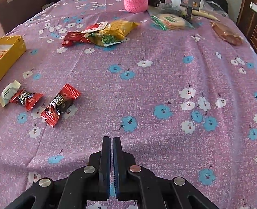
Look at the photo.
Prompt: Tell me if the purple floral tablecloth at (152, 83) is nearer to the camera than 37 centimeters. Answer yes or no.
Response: yes

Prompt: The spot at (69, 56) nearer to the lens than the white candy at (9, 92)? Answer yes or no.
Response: no

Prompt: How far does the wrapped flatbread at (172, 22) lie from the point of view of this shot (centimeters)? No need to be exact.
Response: 32 centimeters

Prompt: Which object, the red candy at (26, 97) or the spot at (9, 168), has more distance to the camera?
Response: the red candy at (26, 97)

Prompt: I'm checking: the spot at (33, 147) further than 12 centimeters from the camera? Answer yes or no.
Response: yes

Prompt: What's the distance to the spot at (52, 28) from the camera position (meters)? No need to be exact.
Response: 0.33 meters

